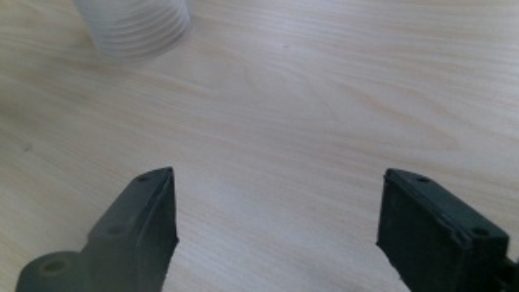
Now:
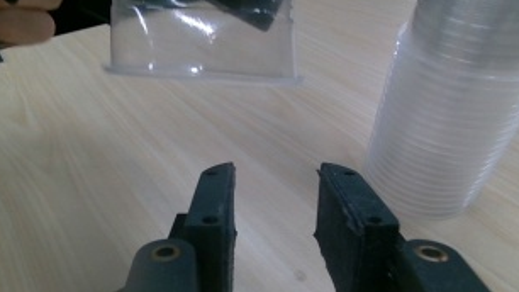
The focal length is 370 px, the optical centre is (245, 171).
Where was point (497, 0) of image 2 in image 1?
out of view
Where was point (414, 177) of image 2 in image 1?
[106, 26]
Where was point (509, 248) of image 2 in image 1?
[210, 58]
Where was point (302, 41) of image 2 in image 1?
out of view
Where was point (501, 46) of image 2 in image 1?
out of view
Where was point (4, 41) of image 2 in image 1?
out of view
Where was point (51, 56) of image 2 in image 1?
out of view
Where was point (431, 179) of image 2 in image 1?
[118, 21]
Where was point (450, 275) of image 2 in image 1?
on the gripper
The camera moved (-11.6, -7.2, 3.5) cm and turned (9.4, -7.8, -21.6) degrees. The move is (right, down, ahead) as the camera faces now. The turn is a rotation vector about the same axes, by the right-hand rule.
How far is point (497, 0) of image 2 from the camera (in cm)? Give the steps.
In image 1: out of view, so can't triangulate
Estimated depth ≈ 14.6 cm
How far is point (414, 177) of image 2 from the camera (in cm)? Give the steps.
In image 1: (106, 26)
Lens distortion: small
With the camera's turn undone = (106, 26) rotated by (-9.4, 7.8, 21.6) degrees = (212, 66)
Parallax in x = 212 − 414 = -202 px
Pixels from centre = 212 − 245 = -33 px
Depth = (focal length × move right − pixels from centre × move ahead) / parallax = (370 × (-11.6) − (-33) × 3.5) / (-202) = (-4292 − (-115.5)) / (-202) = -4176.5 / (-202) = 20.7 cm
